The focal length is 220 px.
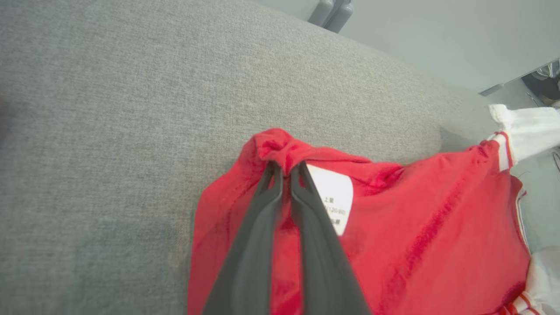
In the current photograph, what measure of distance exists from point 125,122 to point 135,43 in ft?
0.200

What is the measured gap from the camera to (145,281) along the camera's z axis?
0.102 m

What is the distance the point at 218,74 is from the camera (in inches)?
6.26

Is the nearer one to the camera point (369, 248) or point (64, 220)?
point (64, 220)

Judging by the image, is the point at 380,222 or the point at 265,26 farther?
the point at 265,26

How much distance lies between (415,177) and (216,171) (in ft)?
0.507

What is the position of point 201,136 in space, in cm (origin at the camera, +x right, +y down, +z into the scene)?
(-5.0, -0.9, 13.7)

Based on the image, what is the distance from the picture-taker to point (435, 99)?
11.69 inches

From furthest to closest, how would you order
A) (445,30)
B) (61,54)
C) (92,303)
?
(445,30)
(61,54)
(92,303)

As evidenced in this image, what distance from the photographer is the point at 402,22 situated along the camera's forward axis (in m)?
0.604

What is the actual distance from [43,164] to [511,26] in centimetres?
107.8

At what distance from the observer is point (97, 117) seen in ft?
0.384

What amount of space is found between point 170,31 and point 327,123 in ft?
0.468

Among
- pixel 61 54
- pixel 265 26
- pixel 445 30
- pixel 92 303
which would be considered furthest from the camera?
pixel 445 30

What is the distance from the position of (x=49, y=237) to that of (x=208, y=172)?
0.260ft

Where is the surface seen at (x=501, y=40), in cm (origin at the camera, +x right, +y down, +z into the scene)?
(75.1, -37.3, 68.3)

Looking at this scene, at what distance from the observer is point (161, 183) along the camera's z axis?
119mm

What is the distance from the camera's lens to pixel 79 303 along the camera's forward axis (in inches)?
3.54

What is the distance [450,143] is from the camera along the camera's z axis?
262mm

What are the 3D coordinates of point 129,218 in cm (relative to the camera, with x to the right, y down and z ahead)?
(-7.8, 3.5, 10.8)

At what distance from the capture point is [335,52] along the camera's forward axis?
0.239m

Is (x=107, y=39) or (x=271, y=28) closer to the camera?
(x=107, y=39)
